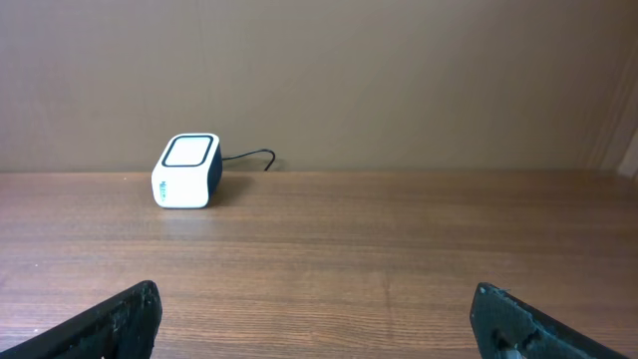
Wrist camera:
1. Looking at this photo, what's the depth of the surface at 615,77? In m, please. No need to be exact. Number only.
0.55
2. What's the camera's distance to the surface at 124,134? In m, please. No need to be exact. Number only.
0.63
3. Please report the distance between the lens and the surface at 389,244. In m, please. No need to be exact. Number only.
0.42
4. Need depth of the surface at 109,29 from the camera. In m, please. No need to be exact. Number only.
0.55
